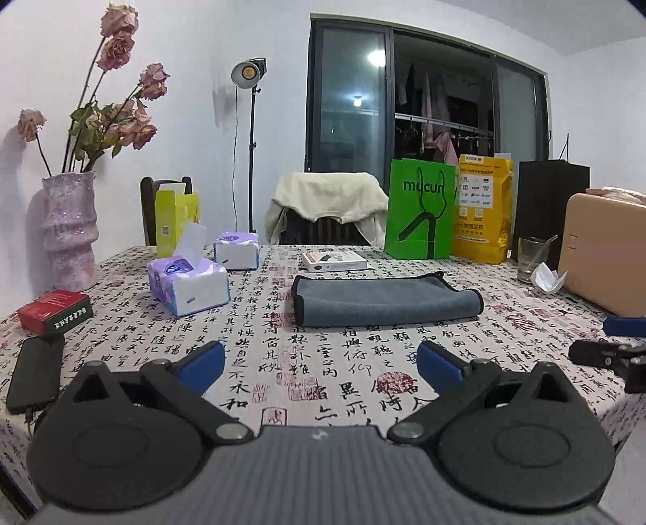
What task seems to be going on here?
Folding a grey cloth
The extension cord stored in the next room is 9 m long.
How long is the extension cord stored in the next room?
The extension cord is 9 m long.
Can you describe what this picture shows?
A black gripper faces a table covered with a calligraphy-print cloth, holding a folded grey cloth, tissue packs, bags, a red box and a vase of dried pink flowers.
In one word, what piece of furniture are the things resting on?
Table
between the spot at pixel (353, 99) and the calligraphy-print tablecloth at (315, 364) which is further from camera
the spot at pixel (353, 99)
